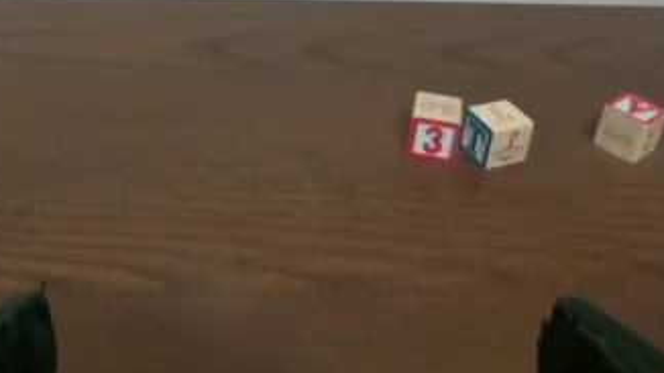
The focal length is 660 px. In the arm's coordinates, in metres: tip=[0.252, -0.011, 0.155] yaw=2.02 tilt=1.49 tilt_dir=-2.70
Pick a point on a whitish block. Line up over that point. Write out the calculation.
Whitish block: pixel (495, 125)
Going straight down, the gripper lands: below the image
Error right in the image ≈ 0.122 m
Error up in the image ≈ 0.263 m
Image right, in the arm's axes = (cos(yaw), sin(yaw)) = (cos(2.02), sin(2.02)) = (-0.434, 0.901)
Image up, in the arm's axes = (-sin(yaw), cos(yaw)) = (-0.901, -0.434)
Move = error right × image right + error up × image up = 0.122 × (-0.434, 0.901) + 0.263 × (-0.901, -0.434) = (-0.290, -0.004) m
New position = tip + move = (0.252, -0.011) + (-0.290, -0.004) = (-0.038, -0.015) m
Length of the move = √((-0.290)² + (-0.004)²) = 0.290 m
Lined up to begin with (within 0.02 m)? 0.290 ≥ 0.02, so no
